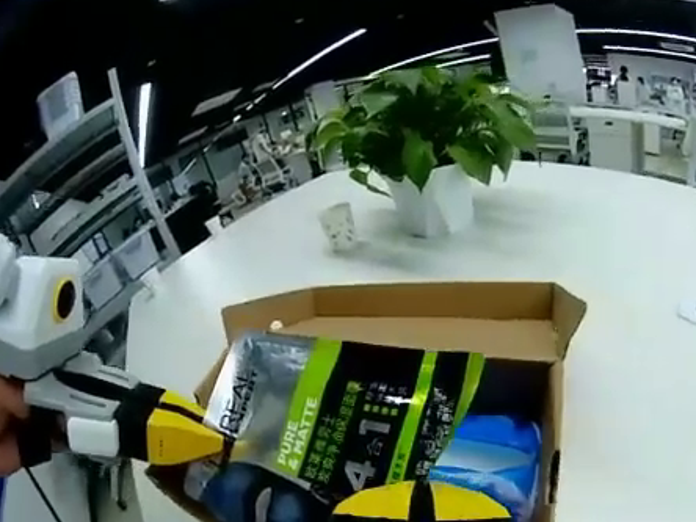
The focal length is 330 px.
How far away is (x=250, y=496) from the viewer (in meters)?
0.136

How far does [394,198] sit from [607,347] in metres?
0.434

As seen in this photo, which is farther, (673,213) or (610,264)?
(673,213)

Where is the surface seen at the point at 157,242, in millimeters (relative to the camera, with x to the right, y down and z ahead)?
(-1282, -188, 1966)

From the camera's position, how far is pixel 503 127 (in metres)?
0.451

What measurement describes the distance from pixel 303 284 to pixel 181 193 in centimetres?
582.0

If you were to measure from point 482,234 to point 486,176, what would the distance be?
0.104m

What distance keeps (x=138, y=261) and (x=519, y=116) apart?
7.020 ft

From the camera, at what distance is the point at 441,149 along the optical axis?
0.470 metres

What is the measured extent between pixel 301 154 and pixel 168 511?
17.463ft

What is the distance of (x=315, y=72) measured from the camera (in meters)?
5.432

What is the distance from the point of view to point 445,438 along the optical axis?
0.374 feet

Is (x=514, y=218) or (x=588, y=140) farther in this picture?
(x=588, y=140)

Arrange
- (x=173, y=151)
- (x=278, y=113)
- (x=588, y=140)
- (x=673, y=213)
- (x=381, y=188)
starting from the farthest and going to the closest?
(x=278, y=113)
(x=173, y=151)
(x=588, y=140)
(x=381, y=188)
(x=673, y=213)

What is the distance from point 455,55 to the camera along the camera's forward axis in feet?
16.045

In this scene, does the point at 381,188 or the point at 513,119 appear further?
the point at 381,188

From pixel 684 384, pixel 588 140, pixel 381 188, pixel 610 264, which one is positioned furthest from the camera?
pixel 588 140

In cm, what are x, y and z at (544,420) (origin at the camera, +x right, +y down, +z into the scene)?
(10.9, 8.8, 14.6)

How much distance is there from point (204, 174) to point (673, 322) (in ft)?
20.736

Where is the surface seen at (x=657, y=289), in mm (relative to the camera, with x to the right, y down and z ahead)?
(366, 13, 270)

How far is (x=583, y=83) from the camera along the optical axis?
3662mm

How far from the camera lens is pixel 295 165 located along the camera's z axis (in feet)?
16.891

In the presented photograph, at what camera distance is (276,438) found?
0.151m
